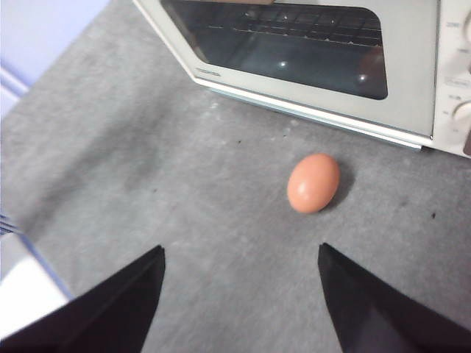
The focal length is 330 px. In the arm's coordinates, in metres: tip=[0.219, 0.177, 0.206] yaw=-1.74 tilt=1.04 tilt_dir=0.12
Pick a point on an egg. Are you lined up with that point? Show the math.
Egg: pixel (313, 183)
Spot straight below the gripper: (343, 334)
Gap right in the picture ~ 0.002 m
Gap up in the picture ~ 0.115 m
Picture right, in the arm's axes = (cos(yaw), sin(yaw)) = (cos(-1.74), sin(-1.74)) = (-0.168, -0.986)
Picture up, in the arm's axes = (-sin(yaw), cos(yaw)) = (0.986, -0.168)
Move = gap right * picture right + gap up * picture up = 0.002 * (-0.168, -0.986) + 0.115 * (0.986, -0.168) = (0.113, -0.021) m
Target = tip + move = (0.219, 0.177) + (0.113, -0.021) = (0.332, 0.156) m
Distance to move = sqrt(0.113**2 + (-0.021)**2) = 0.115 m
Lined up (within 0.02 m)? 0.115 >= 0.02, so no
